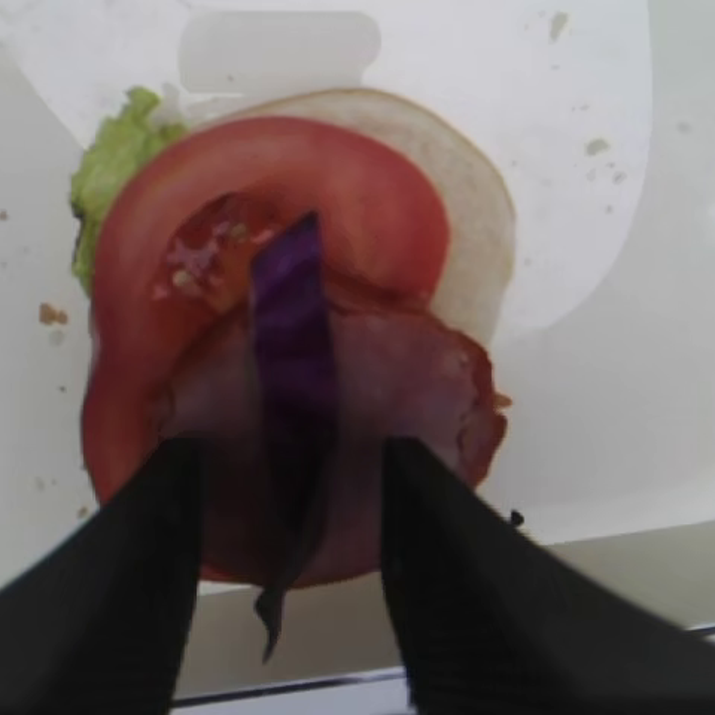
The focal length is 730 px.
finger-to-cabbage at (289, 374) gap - 2.0 cm
